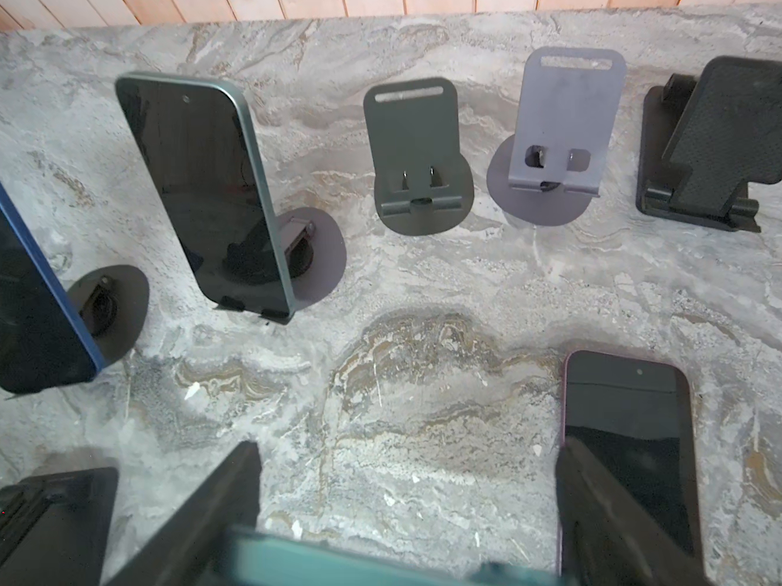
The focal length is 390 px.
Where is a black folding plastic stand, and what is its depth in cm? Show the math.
Pixel: (728, 129)
Opposite edges: (732, 230), (752, 59)
Apparent span = √((752 − 732)² + (230 − 59)²) = 172 px
Actual span ≈ 10.6 cm
Depth = focal length × actual span ÷ apparent span = 390 × 10.6 ÷ 172 = 24.0 cm
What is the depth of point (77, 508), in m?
0.255
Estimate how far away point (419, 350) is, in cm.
27.8
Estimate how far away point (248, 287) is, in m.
0.257
